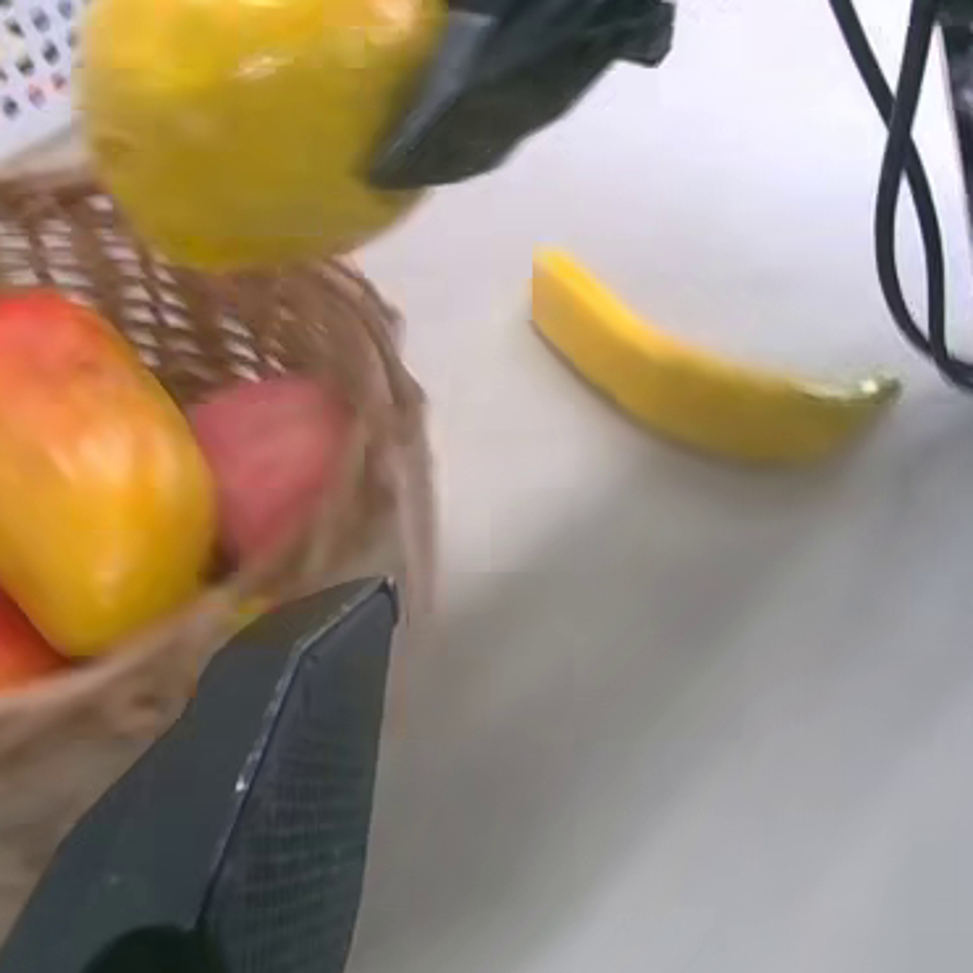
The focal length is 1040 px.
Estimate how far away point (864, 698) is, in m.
0.292
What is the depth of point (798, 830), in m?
0.265
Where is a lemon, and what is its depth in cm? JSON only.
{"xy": [255, 51], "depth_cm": 14.5}
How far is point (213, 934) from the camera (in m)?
0.057
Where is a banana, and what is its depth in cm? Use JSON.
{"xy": [727, 410], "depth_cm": 34.9}
